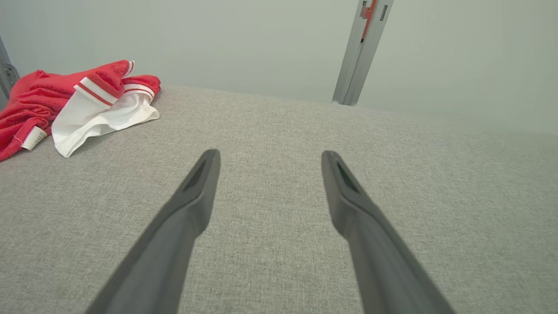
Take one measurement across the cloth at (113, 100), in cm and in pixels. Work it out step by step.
Physical size ≈ 14.8 cm
Opposite edges: (52, 127), (159, 81)
Size in pixels = √((159 − 52)² + (127 − 81)²) = 116 px
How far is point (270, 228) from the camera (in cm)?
20.9
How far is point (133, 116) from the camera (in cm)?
31.9
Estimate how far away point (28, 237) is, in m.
0.187
